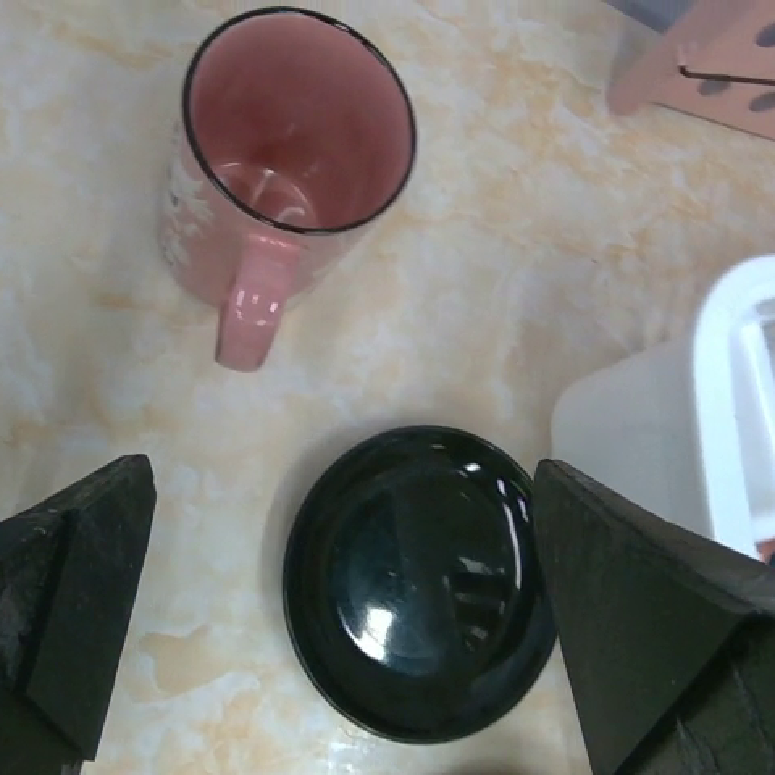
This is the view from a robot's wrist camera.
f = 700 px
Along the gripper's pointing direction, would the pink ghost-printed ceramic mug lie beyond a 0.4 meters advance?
No

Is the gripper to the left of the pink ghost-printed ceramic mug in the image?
No

